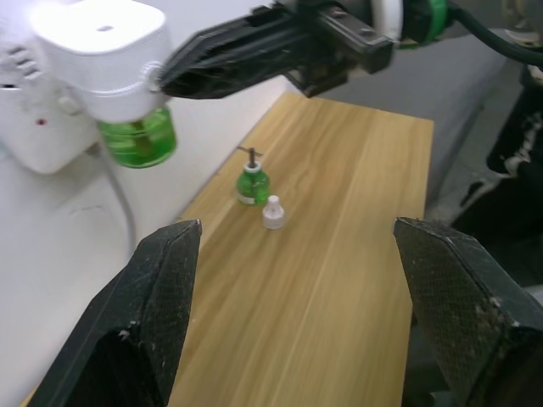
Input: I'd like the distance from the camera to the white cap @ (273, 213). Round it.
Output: 41cm.
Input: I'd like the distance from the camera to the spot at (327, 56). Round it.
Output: 18cm.
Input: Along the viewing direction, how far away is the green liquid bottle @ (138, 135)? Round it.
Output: 20cm.
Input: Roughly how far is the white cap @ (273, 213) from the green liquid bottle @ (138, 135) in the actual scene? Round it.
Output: 23cm.
